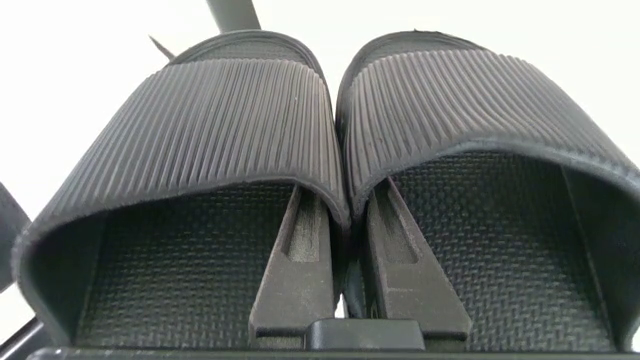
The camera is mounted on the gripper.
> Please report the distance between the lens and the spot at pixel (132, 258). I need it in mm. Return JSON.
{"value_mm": 106}
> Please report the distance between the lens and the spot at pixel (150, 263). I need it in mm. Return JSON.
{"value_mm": 106}
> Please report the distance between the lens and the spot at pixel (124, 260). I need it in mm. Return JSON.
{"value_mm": 106}
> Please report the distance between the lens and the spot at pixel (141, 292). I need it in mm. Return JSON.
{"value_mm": 102}
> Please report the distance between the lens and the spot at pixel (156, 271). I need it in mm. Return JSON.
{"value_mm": 105}
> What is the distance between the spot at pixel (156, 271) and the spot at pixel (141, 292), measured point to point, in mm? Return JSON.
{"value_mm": 7}
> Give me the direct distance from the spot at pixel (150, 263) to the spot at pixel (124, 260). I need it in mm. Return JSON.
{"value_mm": 8}
